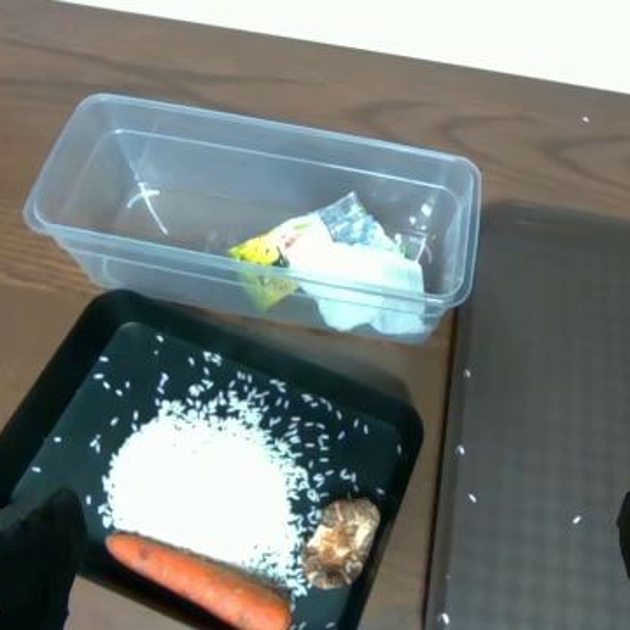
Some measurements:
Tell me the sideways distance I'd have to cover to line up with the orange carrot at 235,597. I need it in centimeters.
7.8 cm to the left.
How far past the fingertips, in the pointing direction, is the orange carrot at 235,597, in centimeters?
17.4 cm.
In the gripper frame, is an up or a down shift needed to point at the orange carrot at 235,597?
Down.
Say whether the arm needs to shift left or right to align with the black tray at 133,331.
Left.
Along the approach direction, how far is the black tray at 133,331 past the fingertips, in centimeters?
33.7 cm.
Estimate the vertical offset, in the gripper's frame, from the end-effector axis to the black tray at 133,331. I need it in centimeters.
14.3 cm down.
